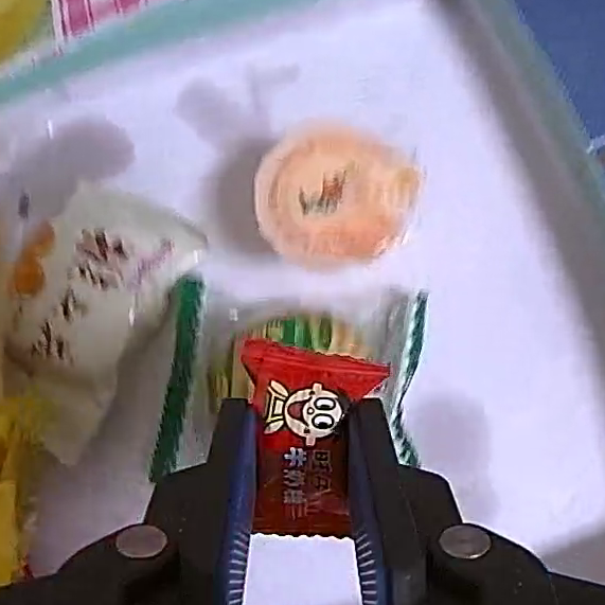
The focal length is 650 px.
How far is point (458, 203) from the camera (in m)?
0.223
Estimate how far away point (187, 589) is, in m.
0.073
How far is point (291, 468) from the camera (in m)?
0.118
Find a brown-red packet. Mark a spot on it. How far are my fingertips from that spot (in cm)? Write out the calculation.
Where the fingertips would meet: pixel (296, 425), depth ≈ 12.9 cm
Brown-red packet: pixel (301, 390), depth ≈ 12.4 cm
Forward = object depth - fingertip depth = 12.4 - 12.9 = -0.5 cm
Right of the fingertips ≈ 0.1 cm
Down from the fingertips ≈ -0.9 cm
Distance = sqrt(forward^2 + right^2 + down^2) = sqrt((-0.5)^2 + 0.1^2 + (-0.9)^2) = 1.0 cm
